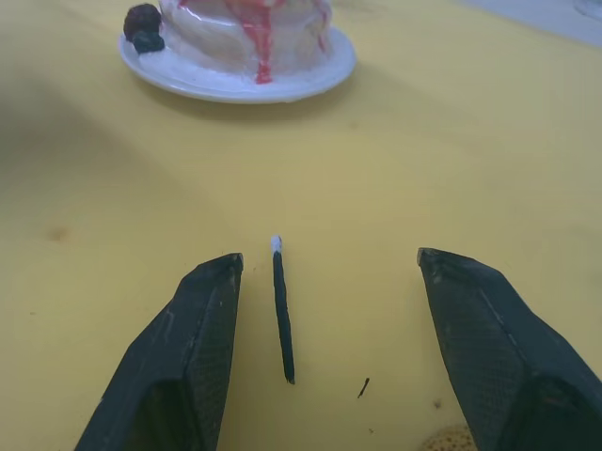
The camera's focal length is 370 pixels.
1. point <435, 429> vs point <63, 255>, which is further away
Point <63, 255>
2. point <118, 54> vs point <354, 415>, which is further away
Point <118, 54>
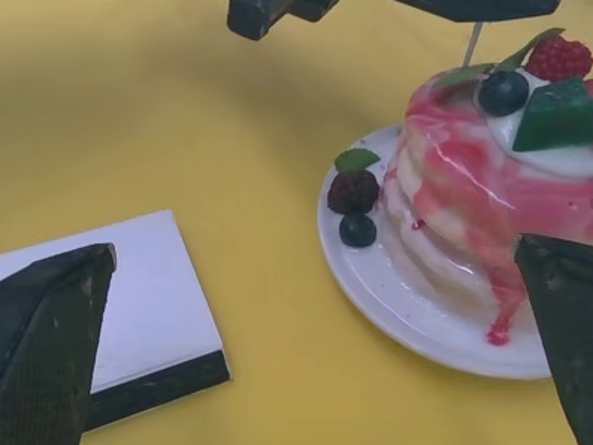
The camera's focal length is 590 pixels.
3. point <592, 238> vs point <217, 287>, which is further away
Point <217, 287>
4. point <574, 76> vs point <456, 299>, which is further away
Point <456, 299>
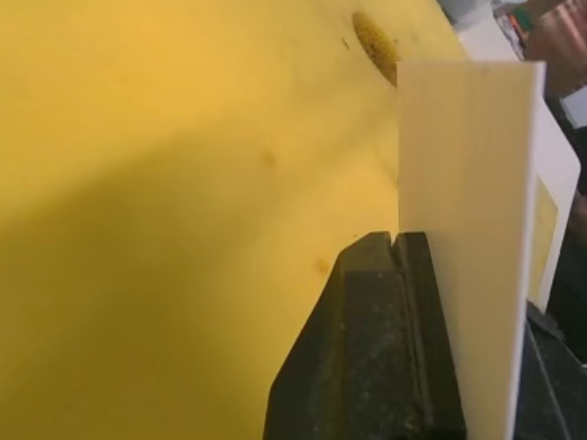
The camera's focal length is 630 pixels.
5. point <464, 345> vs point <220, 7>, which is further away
Point <220, 7>
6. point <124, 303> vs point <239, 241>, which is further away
Point <239, 241>
